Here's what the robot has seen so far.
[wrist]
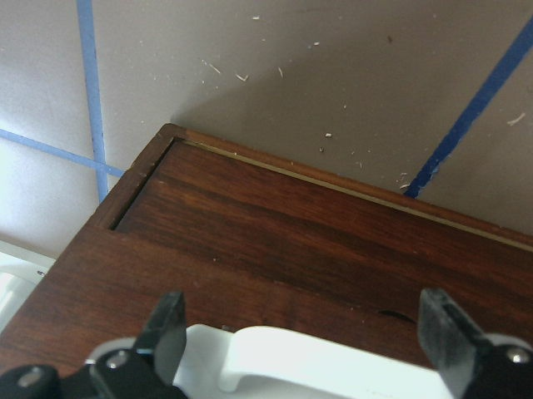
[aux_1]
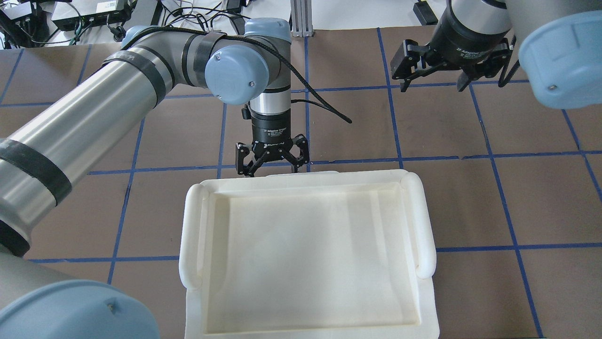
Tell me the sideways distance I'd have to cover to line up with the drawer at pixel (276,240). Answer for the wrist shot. 0.011 metres to the left.
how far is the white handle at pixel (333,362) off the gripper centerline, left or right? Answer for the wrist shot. 0.015 metres to the right.
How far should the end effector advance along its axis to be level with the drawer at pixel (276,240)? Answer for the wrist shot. 0.075 metres.
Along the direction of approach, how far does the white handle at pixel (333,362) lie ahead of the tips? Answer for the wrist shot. 0.005 metres.
